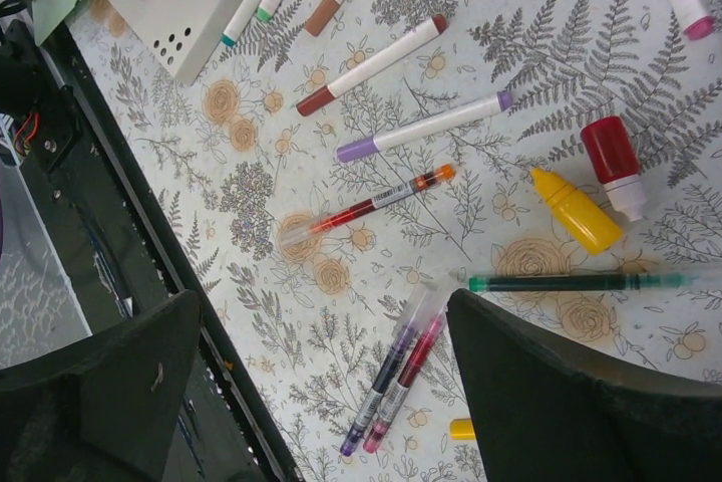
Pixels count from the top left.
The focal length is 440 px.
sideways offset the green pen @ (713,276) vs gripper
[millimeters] 209mm right.
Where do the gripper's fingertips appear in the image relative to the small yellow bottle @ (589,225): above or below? Below.
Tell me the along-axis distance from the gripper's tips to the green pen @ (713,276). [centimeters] 5.4cm.
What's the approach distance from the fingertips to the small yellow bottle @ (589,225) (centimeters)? 8.3cm.
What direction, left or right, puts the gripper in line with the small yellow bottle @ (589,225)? Right.
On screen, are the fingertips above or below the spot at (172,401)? Above.
